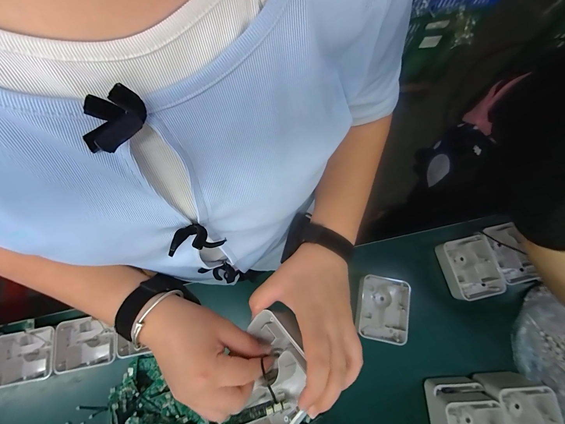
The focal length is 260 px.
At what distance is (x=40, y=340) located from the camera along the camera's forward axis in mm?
546

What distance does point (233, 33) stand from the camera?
14.7cm

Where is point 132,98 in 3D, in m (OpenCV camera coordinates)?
(-0.085, -0.064, 0.144)

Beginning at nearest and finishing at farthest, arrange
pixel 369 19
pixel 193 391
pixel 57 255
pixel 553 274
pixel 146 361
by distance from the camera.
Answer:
pixel 369 19, pixel 57 255, pixel 193 391, pixel 553 274, pixel 146 361

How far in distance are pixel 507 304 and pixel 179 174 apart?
0.731 meters

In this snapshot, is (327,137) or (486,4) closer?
(327,137)

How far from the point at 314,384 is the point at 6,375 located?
0.684 meters

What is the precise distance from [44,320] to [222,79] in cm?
68.3

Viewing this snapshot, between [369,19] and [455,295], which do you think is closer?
[369,19]

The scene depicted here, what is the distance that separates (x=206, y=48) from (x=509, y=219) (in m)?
0.625

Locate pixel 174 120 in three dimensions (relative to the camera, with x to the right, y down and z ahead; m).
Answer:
(-0.070, -0.059, 0.165)

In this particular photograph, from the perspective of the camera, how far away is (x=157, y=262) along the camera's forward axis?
0.243 metres

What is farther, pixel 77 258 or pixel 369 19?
pixel 77 258

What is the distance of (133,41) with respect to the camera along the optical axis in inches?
5.24

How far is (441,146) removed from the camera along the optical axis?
0.643 meters

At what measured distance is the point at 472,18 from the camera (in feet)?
3.361

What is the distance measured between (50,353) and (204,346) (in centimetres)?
50.6

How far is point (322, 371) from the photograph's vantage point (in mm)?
220

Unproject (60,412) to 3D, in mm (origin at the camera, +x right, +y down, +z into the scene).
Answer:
(-455, 412, 524)

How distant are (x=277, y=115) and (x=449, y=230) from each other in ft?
2.025

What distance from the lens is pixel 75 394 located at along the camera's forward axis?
0.534m

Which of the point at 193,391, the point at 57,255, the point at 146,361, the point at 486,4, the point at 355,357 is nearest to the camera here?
the point at 57,255

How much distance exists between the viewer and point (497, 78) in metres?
1.045
